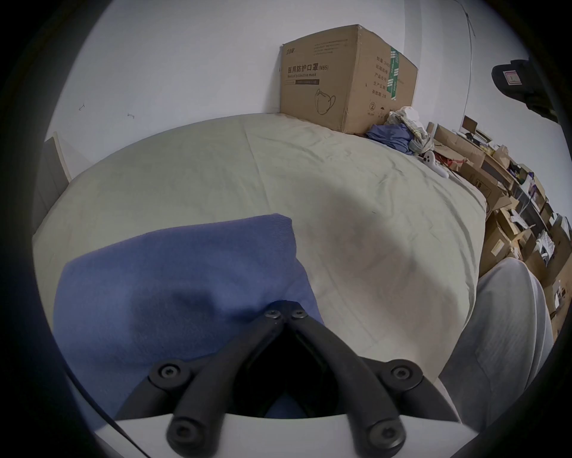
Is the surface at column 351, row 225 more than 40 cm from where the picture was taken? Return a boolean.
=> False
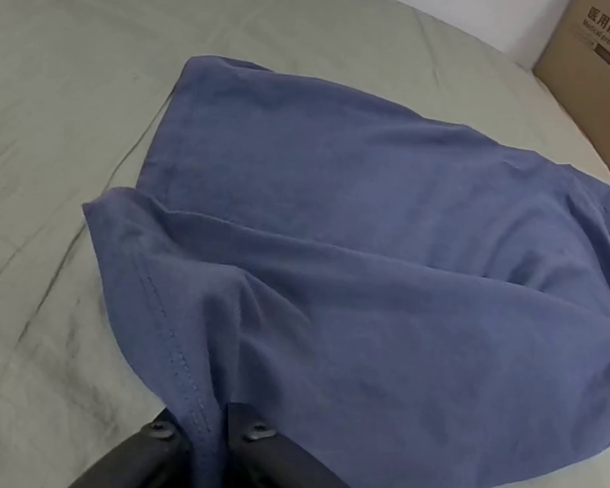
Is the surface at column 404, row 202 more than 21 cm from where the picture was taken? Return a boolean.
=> True
